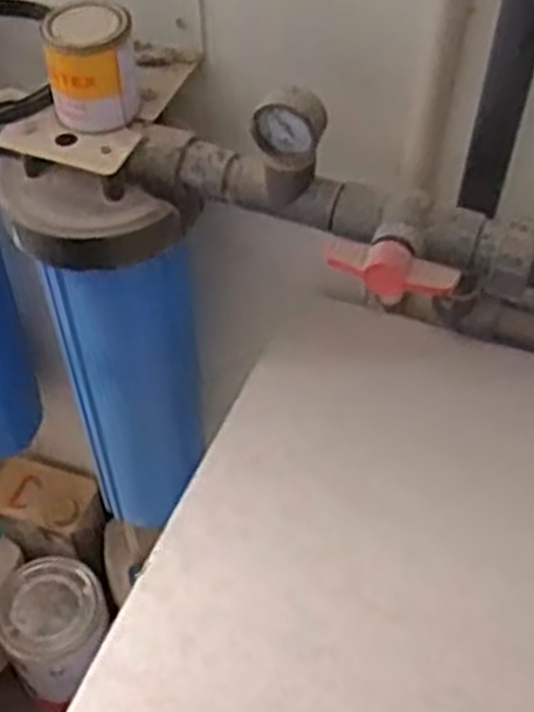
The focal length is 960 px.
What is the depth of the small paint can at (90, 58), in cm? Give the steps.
Edge pixels: (90, 0), (90, 133)
Real size ≈ 10.5 cm
Apparent size = 133 - 0 = 133 px
Distance from the camera = focal length × real size / apparent size = 960 × 10.5 / 133 = 75.8 cm
